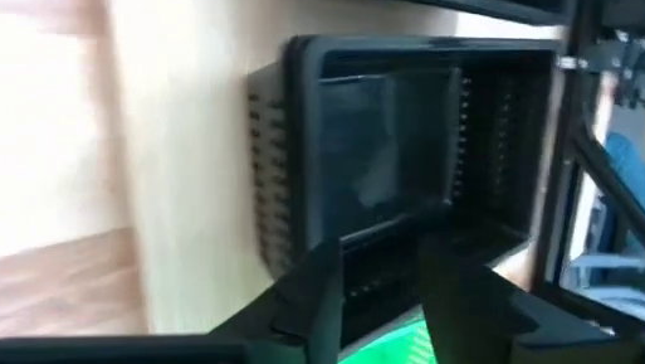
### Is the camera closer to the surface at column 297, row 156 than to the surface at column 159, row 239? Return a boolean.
True

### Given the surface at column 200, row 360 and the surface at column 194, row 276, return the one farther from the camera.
The surface at column 194, row 276.

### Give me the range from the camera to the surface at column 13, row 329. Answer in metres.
Around 0.184 m.

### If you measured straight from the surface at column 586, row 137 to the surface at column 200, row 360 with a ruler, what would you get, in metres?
Around 0.550 m.

